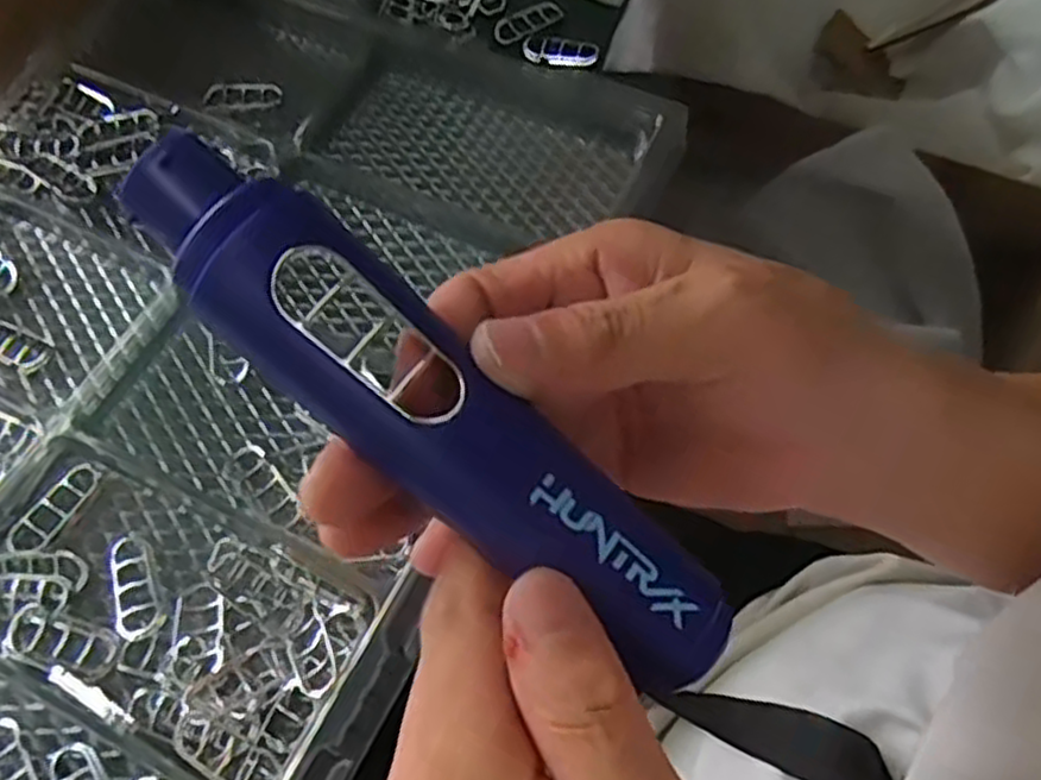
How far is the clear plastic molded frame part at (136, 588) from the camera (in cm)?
40.1
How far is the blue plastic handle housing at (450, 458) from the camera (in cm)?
19.0
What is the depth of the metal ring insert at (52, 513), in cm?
42.2
